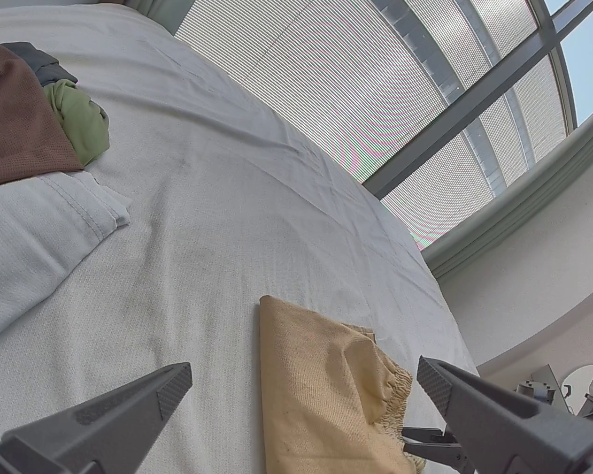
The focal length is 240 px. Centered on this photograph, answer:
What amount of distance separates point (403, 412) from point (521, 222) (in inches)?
80.94

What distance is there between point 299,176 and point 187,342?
537 millimetres

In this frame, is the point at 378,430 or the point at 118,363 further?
the point at 378,430

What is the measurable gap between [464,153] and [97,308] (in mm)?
1740

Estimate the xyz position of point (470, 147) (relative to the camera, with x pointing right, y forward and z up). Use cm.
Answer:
(107.0, 125.3, 55.8)

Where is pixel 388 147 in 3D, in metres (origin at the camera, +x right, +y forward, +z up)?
(0.537, 1.338, 0.529)

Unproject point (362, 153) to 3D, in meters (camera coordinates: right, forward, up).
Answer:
(0.383, 1.349, 0.485)

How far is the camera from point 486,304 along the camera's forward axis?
1547 millimetres

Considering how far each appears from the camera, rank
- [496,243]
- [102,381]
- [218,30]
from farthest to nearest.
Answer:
[496,243] > [218,30] > [102,381]

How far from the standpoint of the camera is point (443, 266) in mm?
1737

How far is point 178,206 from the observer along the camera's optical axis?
11.37 inches

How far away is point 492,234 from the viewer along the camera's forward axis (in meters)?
1.543

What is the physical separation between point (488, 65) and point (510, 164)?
2.324ft

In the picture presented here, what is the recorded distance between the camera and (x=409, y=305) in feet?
2.138

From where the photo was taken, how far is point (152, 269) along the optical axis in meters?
0.217

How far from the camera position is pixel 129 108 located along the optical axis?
32.5 centimetres

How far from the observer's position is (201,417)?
0.537 feet

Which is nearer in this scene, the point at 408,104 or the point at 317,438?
the point at 317,438

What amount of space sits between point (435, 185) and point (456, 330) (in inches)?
36.22

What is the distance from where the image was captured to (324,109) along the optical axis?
1.156 meters

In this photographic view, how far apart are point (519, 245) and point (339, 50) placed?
1897 millimetres

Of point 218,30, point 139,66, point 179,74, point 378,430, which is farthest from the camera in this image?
point 218,30

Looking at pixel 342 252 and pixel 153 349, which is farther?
pixel 342 252
